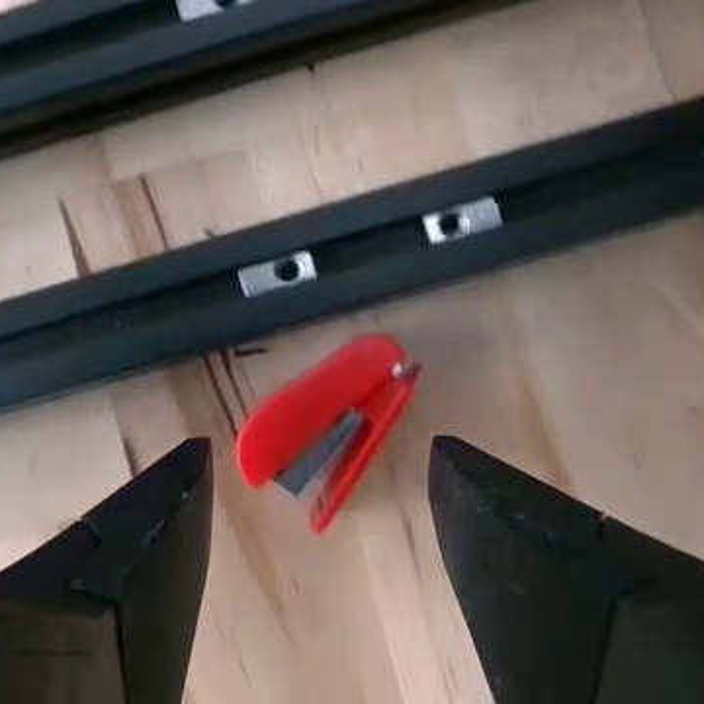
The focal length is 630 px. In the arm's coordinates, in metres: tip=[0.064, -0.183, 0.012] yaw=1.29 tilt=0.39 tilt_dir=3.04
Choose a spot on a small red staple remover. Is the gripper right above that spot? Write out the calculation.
Small red staple remover: at (311, 437)
Spot straight below the gripper: (329, 448)
Error right in the picture ≈ -0.004 m
Error up in the picture ≈ 0.002 m
Picture right, in the arm's axes = (cos(yaw), sin(yaw)) = (cos(1.29), sin(1.29)) = (0.277, 0.961)
Picture up, in the arm's axes = (-sin(yaw), cos(yaw)) = (-0.961, 0.277)
Move = error right · picture right + error up · picture up = -0.004 · (0.277, 0.961) + 0.002 · (-0.961, 0.277) = (-0.003, -0.003) m
Target = tip + move = (0.064, -0.183) + (-0.003, -0.003) = (0.061, -0.186) m
Distance to move = √((-0.003)² + (-0.003)²) = 0.004 m
Lined up (within 0.02 m)? 0.004 < 0.02, so yes
